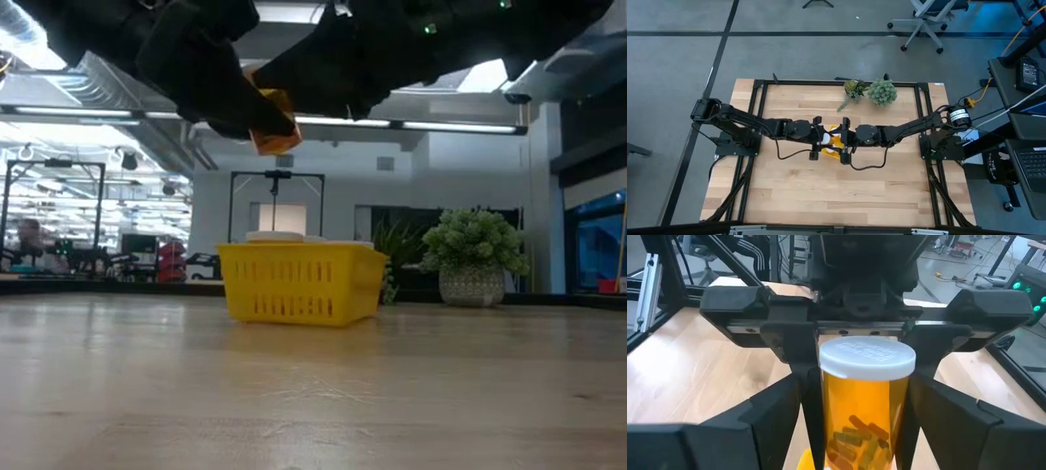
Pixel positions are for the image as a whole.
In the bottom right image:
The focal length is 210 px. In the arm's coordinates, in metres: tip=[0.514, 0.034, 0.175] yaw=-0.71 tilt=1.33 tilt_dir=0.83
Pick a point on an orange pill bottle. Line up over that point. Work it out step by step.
Orange pill bottle: pixel (864, 411)
Spot straight below the gripper: (856, 388)
Error right in the image: about 0.001 m
Error up in the image: about -0.020 m
Image right, in the arm's axes = (cos(yaw), sin(yaw)) = (cos(-0.71), sin(-0.71)) = (0.758, -0.652)
Image up, in the arm's axes = (-sin(yaw), cos(yaw)) = (0.652, 0.758)
Move = error right * image right + error up * image up = 0.001 * (0.758, -0.652) + (-0.020) * (0.652, 0.758) = (-0.012, -0.016) m
New position = tip + move = (0.514, 0.034) + (-0.012, -0.016) = (0.502, 0.018) m
Length of the move = sqrt((-0.012)^2 + (-0.016)^2) = 0.02000 m
Lined up already (within 0.02 m)? 0.02000 >= 0.02, so no
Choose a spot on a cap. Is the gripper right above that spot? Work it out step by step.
Cap: pixel (867, 358)
Spot straight below the gripper: (856, 388)
Error right in the image: about -0.001 m
Error up in the image: about -0.007 m, after correcting for the viewing angle (in raw pixels, the point is above the landing spot)
Image right, in the arm's axes = (cos(yaw), sin(yaw)) = (cos(-0.71), sin(-0.71)) = (0.758, -0.652)
Image up, in the arm's axes = (-sin(yaw), cos(yaw)) = (0.652, 0.758)
Move = error right * image right + error up * image up = -0.001 * (0.758, -0.652) + (-0.007) * (0.652, 0.758) = (-0.005, -0.005) m
New position = tip + move = (0.514, 0.034) + (-0.005, -0.005) = (0.509, 0.029) m
Length of the move = sqrt((-0.005)^2 + (-0.005)^2) = 0.007 m
Lined up (within 0.02 m)? 0.007 < 0.02, so yes
